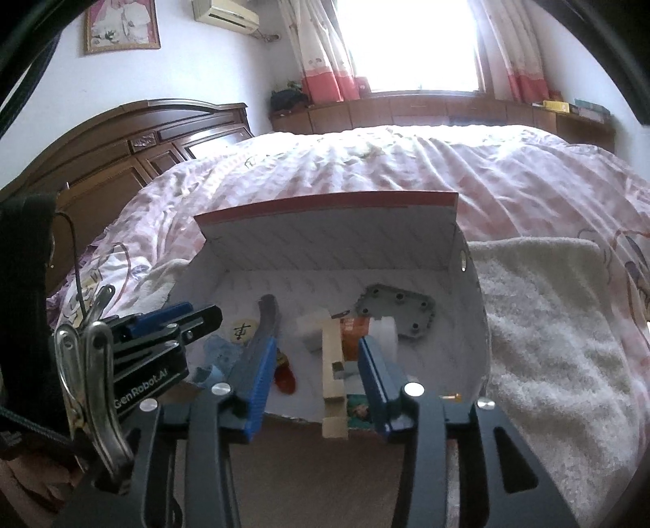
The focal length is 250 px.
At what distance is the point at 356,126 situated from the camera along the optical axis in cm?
192.7

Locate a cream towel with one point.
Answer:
(549, 325)

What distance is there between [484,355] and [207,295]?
0.942 ft

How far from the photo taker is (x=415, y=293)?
20.5cm

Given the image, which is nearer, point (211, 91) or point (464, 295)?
point (464, 295)

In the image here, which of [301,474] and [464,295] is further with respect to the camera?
[464,295]

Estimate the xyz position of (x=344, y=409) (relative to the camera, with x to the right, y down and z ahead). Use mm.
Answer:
(15, 67, 114)

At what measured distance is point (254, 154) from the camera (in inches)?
34.03

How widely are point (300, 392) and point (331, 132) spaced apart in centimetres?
235.2

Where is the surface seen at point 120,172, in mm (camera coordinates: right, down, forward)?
(-841, -456, 758)

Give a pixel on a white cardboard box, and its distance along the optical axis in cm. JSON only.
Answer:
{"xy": [325, 244], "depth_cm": 24.4}

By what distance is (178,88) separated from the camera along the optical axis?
40.74 inches

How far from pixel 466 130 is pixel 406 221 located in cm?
113.7

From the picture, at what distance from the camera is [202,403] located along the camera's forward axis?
0.068 meters

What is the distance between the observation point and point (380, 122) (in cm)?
183.5

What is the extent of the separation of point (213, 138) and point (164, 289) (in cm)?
142.6

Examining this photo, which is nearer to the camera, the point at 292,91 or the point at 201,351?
the point at 201,351

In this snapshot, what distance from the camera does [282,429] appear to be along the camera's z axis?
0.163 metres

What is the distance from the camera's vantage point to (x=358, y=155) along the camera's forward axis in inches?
18.22

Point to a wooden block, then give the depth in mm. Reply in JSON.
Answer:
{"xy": [331, 378], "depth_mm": 126}
